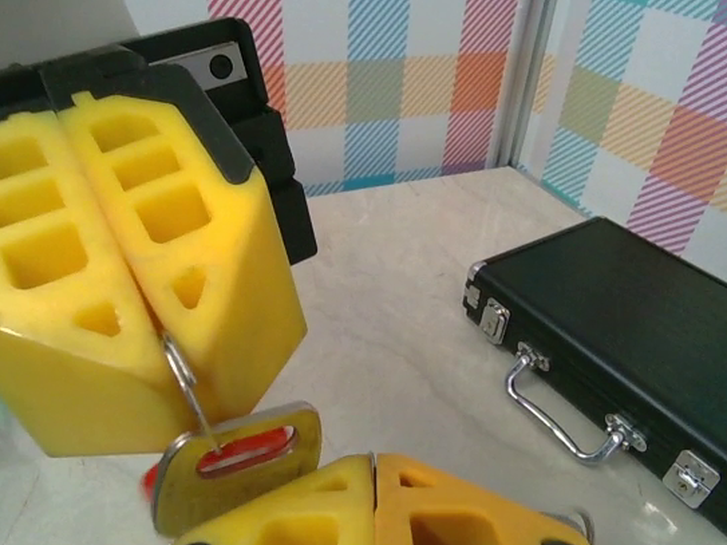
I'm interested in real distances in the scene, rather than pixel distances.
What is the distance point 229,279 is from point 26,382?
31 millimetres

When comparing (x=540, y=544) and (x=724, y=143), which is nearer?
(x=540, y=544)

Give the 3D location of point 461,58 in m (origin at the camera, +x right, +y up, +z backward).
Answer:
(0.144, 0.315, -0.780)

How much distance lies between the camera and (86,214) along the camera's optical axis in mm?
79

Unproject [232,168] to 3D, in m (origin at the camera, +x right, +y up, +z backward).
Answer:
(-0.021, 0.017, -0.086)

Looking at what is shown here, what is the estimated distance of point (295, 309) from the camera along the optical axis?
0.092 meters

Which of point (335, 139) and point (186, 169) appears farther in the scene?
point (335, 139)

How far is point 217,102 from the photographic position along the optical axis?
0.138 meters

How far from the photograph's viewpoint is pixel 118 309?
0.225 feet

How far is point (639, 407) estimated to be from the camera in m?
0.382

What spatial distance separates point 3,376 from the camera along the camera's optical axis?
0.072 metres

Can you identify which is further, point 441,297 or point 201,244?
point 441,297

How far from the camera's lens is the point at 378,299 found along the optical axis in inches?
21.95

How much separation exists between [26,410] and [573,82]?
2.679ft

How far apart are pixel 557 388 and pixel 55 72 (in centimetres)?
43.8

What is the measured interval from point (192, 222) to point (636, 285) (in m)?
0.490

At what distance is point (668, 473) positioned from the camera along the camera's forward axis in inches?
14.57
